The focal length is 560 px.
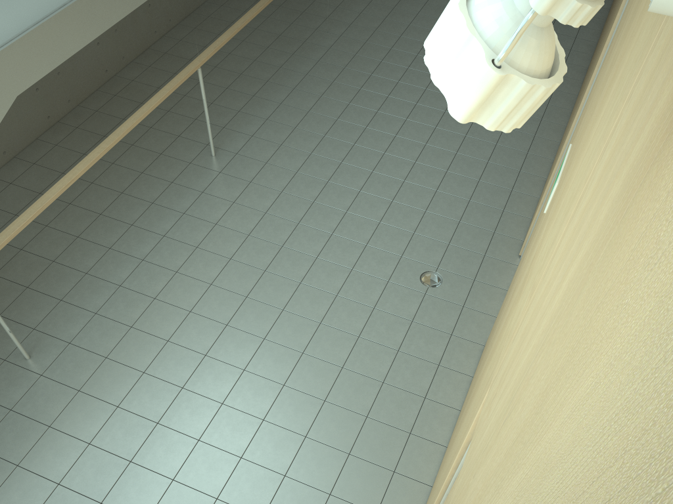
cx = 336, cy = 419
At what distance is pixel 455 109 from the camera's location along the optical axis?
1.54 ft

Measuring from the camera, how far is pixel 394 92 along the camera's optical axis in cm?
607

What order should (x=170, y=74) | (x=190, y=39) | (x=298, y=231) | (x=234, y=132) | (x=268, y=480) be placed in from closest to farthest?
1. (x=268, y=480)
2. (x=298, y=231)
3. (x=234, y=132)
4. (x=170, y=74)
5. (x=190, y=39)

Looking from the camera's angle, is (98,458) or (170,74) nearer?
(98,458)

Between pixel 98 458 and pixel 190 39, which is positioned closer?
pixel 98 458

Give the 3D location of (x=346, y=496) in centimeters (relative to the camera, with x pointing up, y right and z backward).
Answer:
(-50, 6, -360)

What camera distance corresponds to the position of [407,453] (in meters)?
3.78

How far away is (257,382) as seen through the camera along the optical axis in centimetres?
404

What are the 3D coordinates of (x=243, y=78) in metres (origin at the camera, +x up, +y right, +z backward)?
(3.73, -1.02, -6.12)

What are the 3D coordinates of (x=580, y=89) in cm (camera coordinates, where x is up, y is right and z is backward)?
(355, 262, -600)

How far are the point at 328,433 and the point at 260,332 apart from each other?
1029mm

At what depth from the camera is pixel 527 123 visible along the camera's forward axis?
5.85 metres

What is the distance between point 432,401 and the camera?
13.1 ft

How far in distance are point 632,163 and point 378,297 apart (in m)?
3.98

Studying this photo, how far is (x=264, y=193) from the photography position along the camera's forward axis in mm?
5127

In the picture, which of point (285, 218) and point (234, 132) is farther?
point (234, 132)

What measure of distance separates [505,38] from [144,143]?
19.4 feet

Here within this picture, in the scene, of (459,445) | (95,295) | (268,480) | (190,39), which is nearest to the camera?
(459,445)

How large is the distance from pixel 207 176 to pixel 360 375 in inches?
104

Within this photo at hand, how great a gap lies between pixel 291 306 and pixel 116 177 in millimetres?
2282

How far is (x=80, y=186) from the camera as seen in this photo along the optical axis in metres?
5.09

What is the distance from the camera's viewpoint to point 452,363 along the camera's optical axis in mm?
4187

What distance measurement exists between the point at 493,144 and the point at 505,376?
5.36 meters
